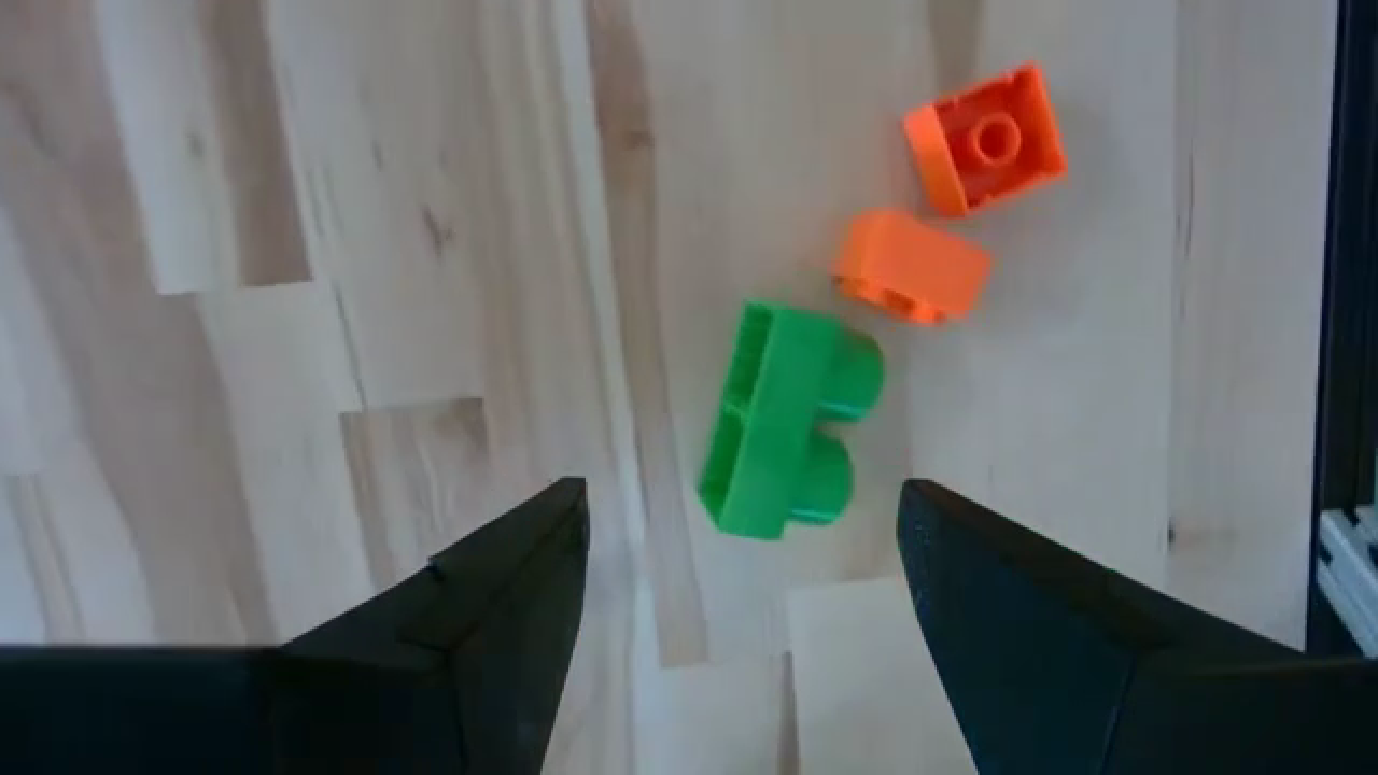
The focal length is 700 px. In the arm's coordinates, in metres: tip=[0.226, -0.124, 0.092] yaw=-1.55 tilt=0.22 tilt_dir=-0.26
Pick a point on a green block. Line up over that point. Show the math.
Green block: at (806, 375)
Where the gripper would land: (707, 408)
Gap right in the picture ≈ 0.025 m
Gap up in the picture ≈ 0.013 m
Picture right, in the arm's axes = (cos(yaw), sin(yaw)) = (cos(-1.55), sin(-1.55)) = (0.021, -1.000)
Picture up, in the arm's axes = (-sin(yaw), cos(yaw)) = (1.000, 0.021)
Move = gap right × picture right + gap up × picture up = 0.025 × (0.021, -1.000) + 0.013 × (1.000, 0.021) = (0.014, -0.025) m
New position = tip + move = (0.226, -0.124) + (0.014, -0.025) = (0.240, -0.149) m
Length of the move = √(0.014² + (-0.025)²) = 0.029 m
Lined up before the move (within 0.02 m)? 0.029 ≥ 0.02, so no
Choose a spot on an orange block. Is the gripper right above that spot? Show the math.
Orange block: at (982, 132)
Where the gripper would land: (707, 408)
Gap right in the picture ≈ 0.077 m
Gap up in the picture ≈ 0.079 m
Picture right, in the arm's axes = (cos(yaw), sin(yaw)) = (cos(-1.55), sin(-1.55)) = (0.021, -1.000)
Picture up, in the arm's axes = (-sin(yaw), cos(yaw)) = (1.000, 0.021)
Move = gap right × picture right + gap up × picture up = 0.077 × (0.021, -1.000) + 0.079 × (1.000, 0.021) = (0.081, -0.075) m
New position = tip + move = (0.226, -0.124) + (0.081, -0.075) = (0.307, -0.199) m
Length of the move = √(0.081² + (-0.075)²) = 0.110 m
Lined up (within 0.02 m)? 0.110 ≥ 0.02, so no
